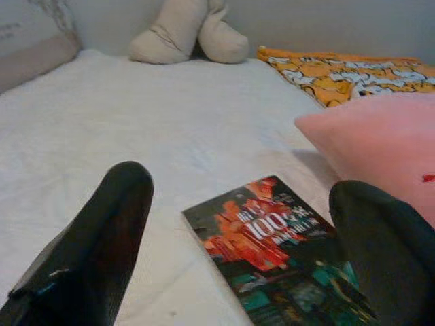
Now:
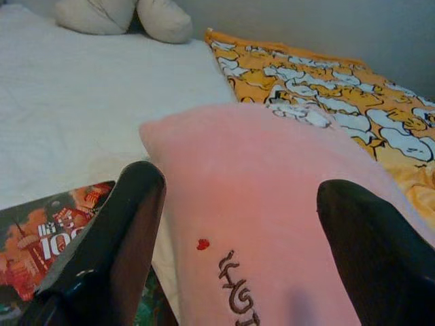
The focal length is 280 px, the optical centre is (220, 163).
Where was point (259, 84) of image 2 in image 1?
[335, 88]
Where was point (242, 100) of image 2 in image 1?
[328, 104]
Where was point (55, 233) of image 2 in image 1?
[253, 219]
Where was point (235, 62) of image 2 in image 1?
[299, 73]
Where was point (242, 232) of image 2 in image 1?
out of view
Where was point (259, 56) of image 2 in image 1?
[316, 65]
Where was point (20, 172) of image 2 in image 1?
[185, 175]
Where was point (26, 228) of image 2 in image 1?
[229, 216]
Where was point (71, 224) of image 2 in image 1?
[262, 211]
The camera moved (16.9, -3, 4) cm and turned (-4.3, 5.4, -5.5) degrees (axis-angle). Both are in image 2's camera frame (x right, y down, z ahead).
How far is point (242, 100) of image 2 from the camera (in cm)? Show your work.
In image 1: (328, 104)
Lens distortion: small
Without the rotation = (328, 104) rotated by (4.3, -5.4, 5.5) degrees = (306, 93)
Parallax in x = 306 − 242 = 64 px
Pixels from centre = 306 − 220 = 86 px
Depth = (focal length × move right − pixels from centre × move ahead) / parallax = (280 × 16.9 − 86 × 4) / 64 = (4732 − 344) / 64 = 4388 / 64 = 68.6 cm
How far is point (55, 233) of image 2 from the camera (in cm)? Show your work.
In image 1: (253, 219)
Lens distortion: small
Without the rotation = (253, 219) rotated by (4.3, -5.4, 5.5) degrees = (222, 199)
Parallax in x = 222 − 55 = 167 px
Pixels from centre = 222 − 220 = 2 px
Depth = (focal length × move right − pixels from centre × move ahead) / parallax = (280 × 16.9 − 2 × 4) / 167 = (4732 − 8) / 167 = 4724 / 167 = 28.3 cm
